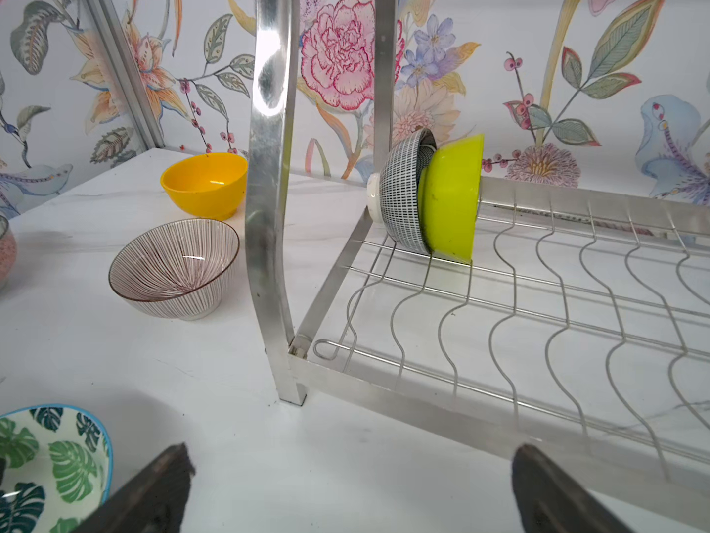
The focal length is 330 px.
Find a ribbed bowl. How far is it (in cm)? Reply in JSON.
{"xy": [172, 270], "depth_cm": 35.2}
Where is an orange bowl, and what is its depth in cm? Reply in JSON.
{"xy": [212, 173], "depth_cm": 48.2}
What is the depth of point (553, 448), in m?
0.17
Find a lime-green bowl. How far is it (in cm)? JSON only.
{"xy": [453, 173], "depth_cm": 27.6}
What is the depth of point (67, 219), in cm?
47.6
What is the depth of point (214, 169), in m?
0.48
